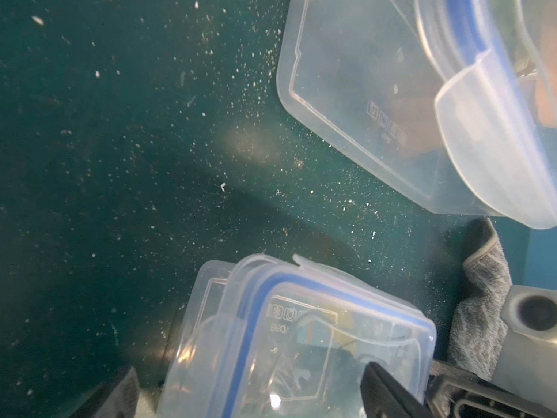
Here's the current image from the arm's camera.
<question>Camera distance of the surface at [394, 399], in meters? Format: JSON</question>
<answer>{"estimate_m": 0.074}</answer>
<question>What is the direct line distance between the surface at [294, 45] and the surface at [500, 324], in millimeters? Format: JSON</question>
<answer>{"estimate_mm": 343}</answer>
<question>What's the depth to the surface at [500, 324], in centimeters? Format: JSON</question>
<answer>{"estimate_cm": 29.3}</answer>
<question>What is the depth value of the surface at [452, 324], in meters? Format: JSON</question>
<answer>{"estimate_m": 0.302}</answer>
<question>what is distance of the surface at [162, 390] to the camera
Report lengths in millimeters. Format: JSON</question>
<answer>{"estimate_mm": 100}</answer>
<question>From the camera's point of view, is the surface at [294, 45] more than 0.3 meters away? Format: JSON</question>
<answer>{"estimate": false}</answer>
